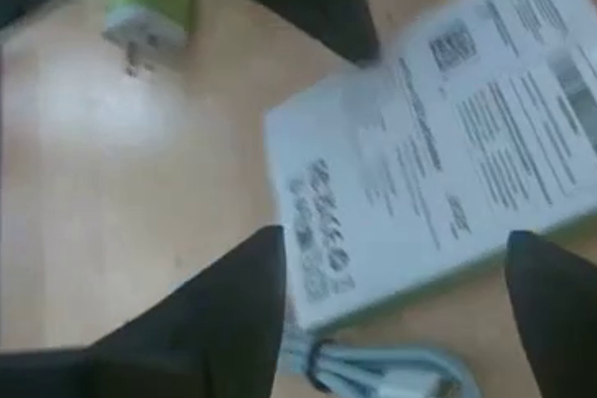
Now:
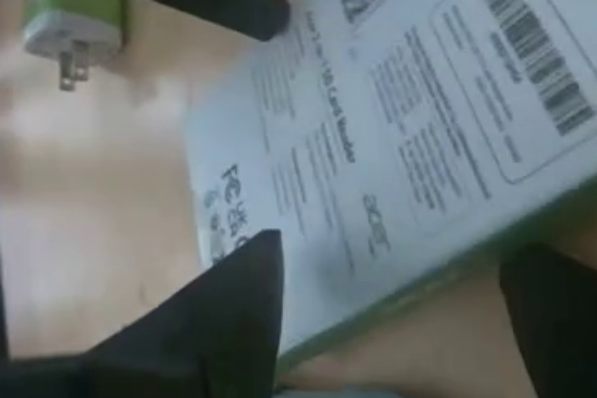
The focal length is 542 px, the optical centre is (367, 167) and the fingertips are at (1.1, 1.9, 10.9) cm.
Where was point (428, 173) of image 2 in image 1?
[504, 183]
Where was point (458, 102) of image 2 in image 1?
[529, 138]
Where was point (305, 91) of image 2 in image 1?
[395, 112]
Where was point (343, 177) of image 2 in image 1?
[430, 179]
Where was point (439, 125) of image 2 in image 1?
[514, 152]
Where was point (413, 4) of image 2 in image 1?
[497, 66]
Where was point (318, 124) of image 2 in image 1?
[407, 138]
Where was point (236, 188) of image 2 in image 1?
[324, 179]
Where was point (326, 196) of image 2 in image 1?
[414, 191]
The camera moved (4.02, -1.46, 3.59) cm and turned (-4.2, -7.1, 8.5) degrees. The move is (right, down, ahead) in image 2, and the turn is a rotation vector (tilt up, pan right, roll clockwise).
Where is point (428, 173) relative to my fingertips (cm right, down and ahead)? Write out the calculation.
Match in image 1: (504, 183)
Lens distortion: small
Without the rotation = (504, 183) rotated by (4.2, 7.1, -8.5) degrees = (576, 117)
Shift in x = 576 - 428 = 148 px
Pixels from centre = 576 - 367 = 209 px
Depth = (focal length × move right - pixels from centre × move ahead) / shift = (542 × 4.02 - 209 × 3.59) / 148 = (2178.84 - 750.31) / 148 = 1428.53 / 148 = 9.7 cm
Right of the camera = (x - centre x) × depth / focal length = (428 - 367) × 9.7 / 542 = 1.1 cm
Down from the camera = (y - centre y) × depth / focal length = (173 - 167) × 9.7 / 542 = 0.1 cm
From the fingertips = (right, down, depth) - fingertips = (1.1, 0.1, 9.7) - (1.1, 1.9, 10.9) = (0.0, -1.8, -1.2) cm
Between the fingers? no
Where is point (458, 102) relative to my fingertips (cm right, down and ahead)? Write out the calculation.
Match in image 1: (529, 138)
Lens distortion: small
Without the rotation = (529, 138) rotated by (4.2, 7.1, -8.5) degrees = (597, 66)
Shift in x = 597 - 458 = 139 px
Pixels from centre = 597 - 367 = 230 px
Depth = (focal length × move right - pixels from centre × move ahead) / shift = (542 × 4.02 - 230 × 3.59) / 139 = (2178.84 - 825.7) / 139 = 1353.14 / 139 = 9.7 cm
Right of the camera = (x - centre x) × depth / focal length = (458 - 367) × 9.7 / 542 = 1.6 cm
Down from the camera = (y - centre y) × depth / focal length = (102 - 167) × 9.7 / 542 = -1.2 cm
From the fingertips = (right, down, depth) - fingertips = (1.6, -1.2, 9.7) - (1.1, 1.9, 10.9) = (0.5, -3.1, -1.2) cm
Between the fingers? no
